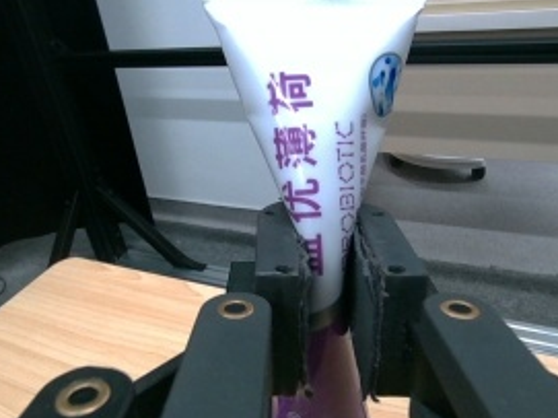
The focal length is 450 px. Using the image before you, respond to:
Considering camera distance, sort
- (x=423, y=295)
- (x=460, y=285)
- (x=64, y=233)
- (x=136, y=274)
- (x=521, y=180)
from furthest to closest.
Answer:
(x=521, y=180) > (x=64, y=233) > (x=460, y=285) > (x=136, y=274) > (x=423, y=295)

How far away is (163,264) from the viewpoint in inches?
63.55

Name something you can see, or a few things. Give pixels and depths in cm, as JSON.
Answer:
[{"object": "tube", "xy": [314, 138], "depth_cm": 8.1}]

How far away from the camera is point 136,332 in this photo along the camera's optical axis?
17.49 inches

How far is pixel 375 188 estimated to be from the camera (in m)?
1.83

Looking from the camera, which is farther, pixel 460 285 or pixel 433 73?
pixel 460 285

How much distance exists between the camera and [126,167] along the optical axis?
62.63 inches

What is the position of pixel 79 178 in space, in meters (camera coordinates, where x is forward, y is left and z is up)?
(1.430, 0.638, 0.099)

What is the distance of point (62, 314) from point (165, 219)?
4.577 ft

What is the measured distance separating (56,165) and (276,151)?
1.68 m

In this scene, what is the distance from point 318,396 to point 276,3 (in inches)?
3.12

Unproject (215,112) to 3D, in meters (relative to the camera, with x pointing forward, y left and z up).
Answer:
(1.521, 0.217, 0.329)

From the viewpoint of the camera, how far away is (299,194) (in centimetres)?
8.5

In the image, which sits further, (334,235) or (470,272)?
(470,272)

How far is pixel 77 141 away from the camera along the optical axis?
1.38 meters

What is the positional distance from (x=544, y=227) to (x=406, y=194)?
0.49 meters

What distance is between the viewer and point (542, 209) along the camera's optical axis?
1.58m

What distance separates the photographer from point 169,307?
47.1cm
